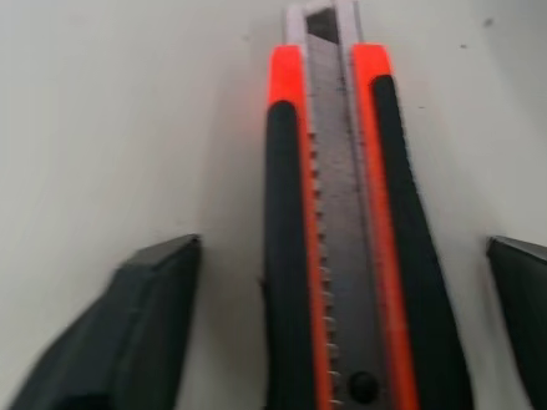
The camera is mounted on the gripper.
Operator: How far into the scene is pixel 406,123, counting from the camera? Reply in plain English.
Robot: The picture puts pixel 406,123 at a depth of 10.6 centimeters.
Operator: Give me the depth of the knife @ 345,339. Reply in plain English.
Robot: The distance between the camera and the knife @ 345,339 comes out to 8.4 centimeters.
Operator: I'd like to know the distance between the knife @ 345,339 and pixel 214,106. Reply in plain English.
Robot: The distance from the knife @ 345,339 to pixel 214,106 is 5.8 centimeters.
